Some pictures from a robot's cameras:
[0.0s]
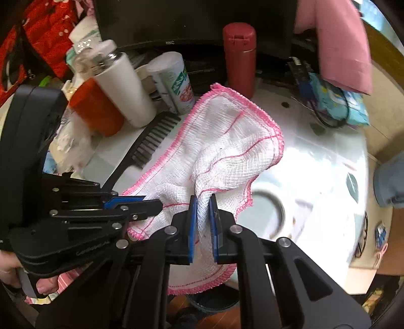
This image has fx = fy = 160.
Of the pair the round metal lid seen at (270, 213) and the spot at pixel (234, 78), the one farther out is the spot at pixel (234, 78).
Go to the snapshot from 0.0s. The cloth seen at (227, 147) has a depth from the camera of 13.7cm.
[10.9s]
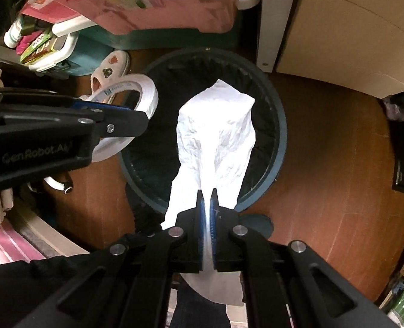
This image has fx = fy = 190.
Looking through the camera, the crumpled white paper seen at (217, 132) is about 12.9cm away.
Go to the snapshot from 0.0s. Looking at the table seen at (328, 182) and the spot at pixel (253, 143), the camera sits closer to the spot at pixel (253, 143).
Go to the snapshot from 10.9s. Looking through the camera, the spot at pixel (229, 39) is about 45.4cm away.
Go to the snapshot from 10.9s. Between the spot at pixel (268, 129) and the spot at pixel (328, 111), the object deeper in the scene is the spot at pixel (328, 111).
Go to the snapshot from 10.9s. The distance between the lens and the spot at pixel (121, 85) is 16.9cm.
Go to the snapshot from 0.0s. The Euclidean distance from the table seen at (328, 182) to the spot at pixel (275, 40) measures 26.5cm.
